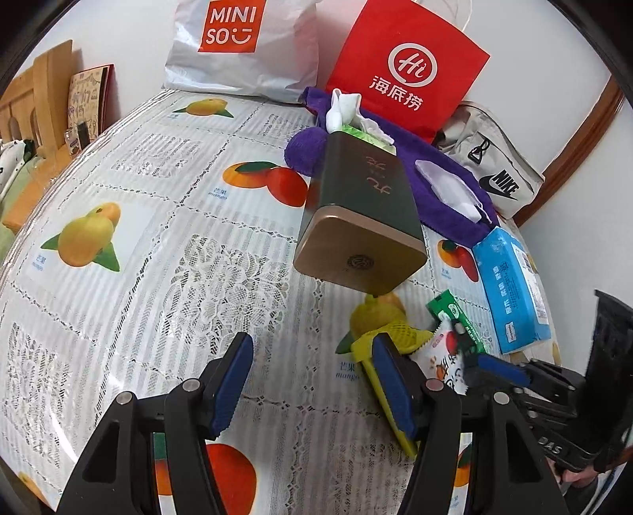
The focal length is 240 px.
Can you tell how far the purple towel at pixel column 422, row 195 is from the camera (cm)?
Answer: 24.3 cm
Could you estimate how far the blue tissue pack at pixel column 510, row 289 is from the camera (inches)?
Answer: 8.7 in
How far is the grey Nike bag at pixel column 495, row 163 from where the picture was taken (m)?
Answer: 0.366 m
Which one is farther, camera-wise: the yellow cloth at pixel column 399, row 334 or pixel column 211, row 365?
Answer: the yellow cloth at pixel column 399, row 334
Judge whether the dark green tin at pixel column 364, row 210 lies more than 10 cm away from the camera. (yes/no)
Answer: yes
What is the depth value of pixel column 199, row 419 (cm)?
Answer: 6.2 cm
